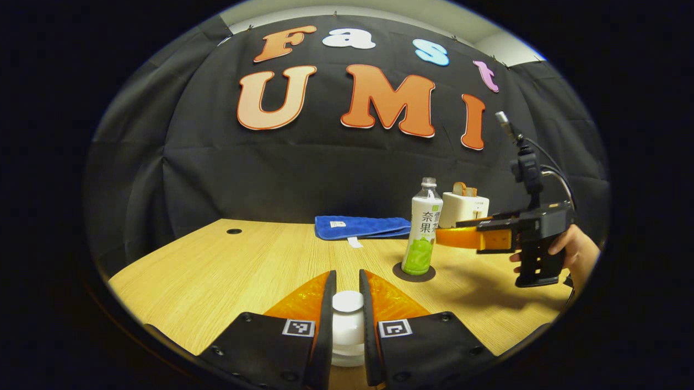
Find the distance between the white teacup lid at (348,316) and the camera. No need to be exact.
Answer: ~9 cm
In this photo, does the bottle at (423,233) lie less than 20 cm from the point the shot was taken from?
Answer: no
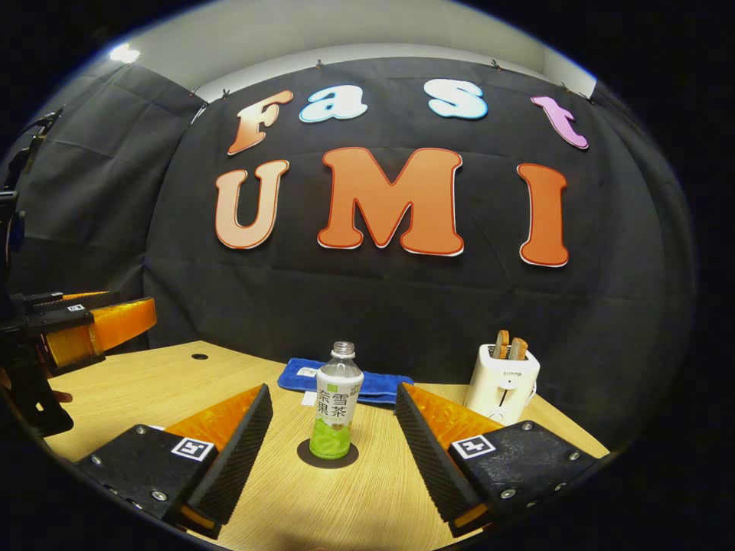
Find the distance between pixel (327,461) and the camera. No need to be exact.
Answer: ~25 cm
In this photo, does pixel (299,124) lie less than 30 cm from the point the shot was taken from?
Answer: no
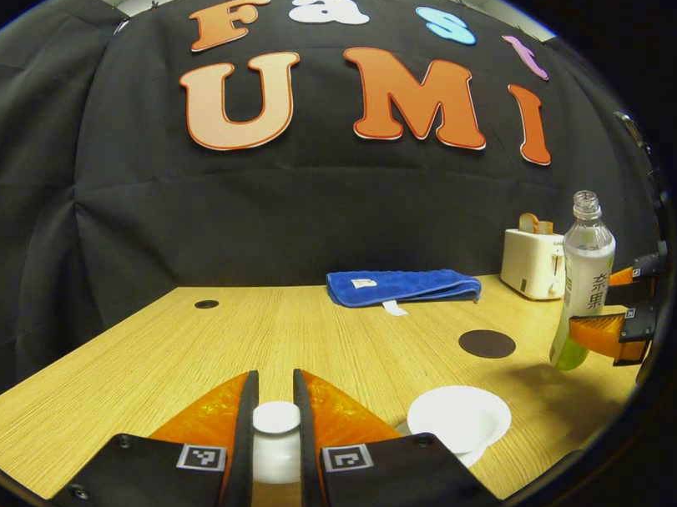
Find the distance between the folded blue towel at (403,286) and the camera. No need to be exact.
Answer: ~61 cm
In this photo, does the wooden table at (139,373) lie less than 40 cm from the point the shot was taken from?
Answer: yes
